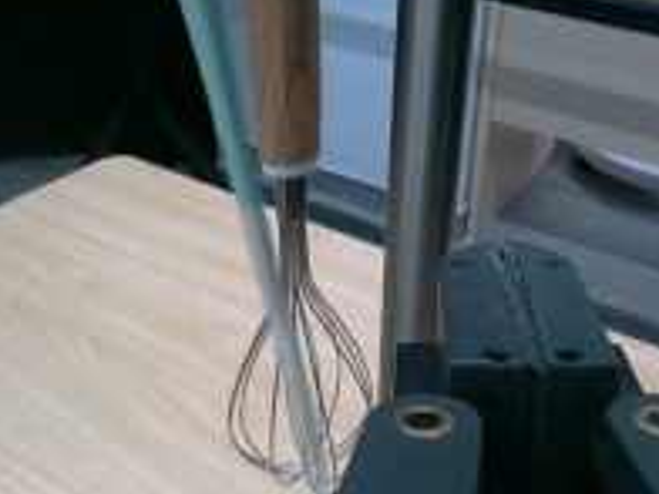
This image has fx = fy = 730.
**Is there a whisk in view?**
Yes, there is a wire whisk in view.

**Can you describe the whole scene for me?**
A whisk with a wooden handle hangs upright in front of a light wood tabletop, with a slim teal and pale utensil or stick crossing in front of it. A shiny metal pole stands to the right of the whisk, and dark gripper jaws fill the lower right. Grey and dark surfaces can be seen in the background.

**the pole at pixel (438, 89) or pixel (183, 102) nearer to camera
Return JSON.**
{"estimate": "pole at pixel (438, 89)"}

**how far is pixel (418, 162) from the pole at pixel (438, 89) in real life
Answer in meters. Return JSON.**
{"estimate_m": 0.020}

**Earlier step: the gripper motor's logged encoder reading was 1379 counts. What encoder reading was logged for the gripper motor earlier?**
The logged encoder reading was 1379 counts.

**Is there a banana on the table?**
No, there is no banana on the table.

